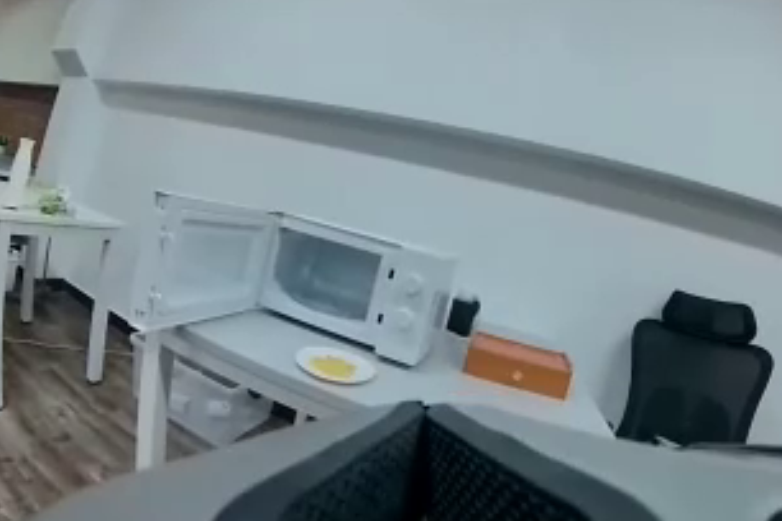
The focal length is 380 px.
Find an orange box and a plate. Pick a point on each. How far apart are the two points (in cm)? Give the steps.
Orange box: at (504, 361), depth ≈ 85.7 cm
Plate: at (320, 361), depth ≈ 71.4 cm
Offset across the image ≈ 39.1 cm
Depth offset = 85.7 - 71.4 = 14.3 cm
Distance = sqrt(offset across the image^2 + depth offset^2) = sqrt(39.1^2 + 14.3^2) = 41.6 cm
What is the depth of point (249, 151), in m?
1.879
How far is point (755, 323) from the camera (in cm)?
115.2
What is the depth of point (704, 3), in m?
1.346
